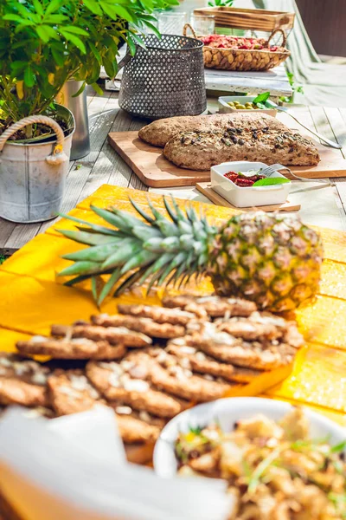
the pineapple observed depth (feet):
3.9
foreground pick, the wicker tray at (243,55) vs the perforated metal container:
perforated metal container
farther from lens, the spot at (162,59) or the white bowl with salad at (248,185):
spot at (162,59)
additional distance the spot at (180,102) beyond the spot at (342,269) (feet):
1.8
